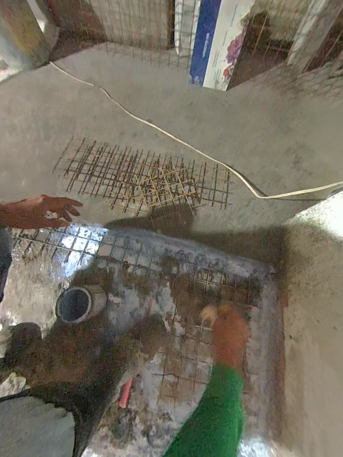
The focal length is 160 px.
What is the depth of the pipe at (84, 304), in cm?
51.9
